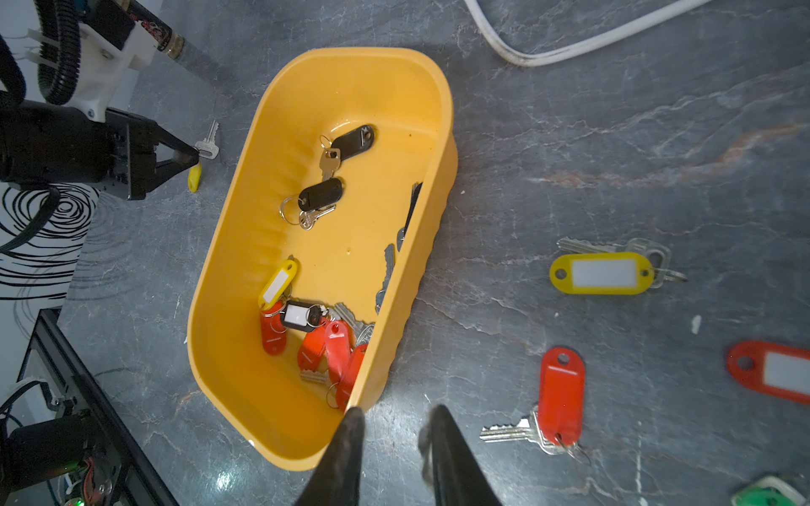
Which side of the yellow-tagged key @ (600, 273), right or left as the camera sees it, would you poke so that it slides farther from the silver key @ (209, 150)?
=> Left.
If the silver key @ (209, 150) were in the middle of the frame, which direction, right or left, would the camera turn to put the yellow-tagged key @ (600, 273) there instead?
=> Right.
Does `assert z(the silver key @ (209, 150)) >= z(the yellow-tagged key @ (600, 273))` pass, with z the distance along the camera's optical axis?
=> Yes.
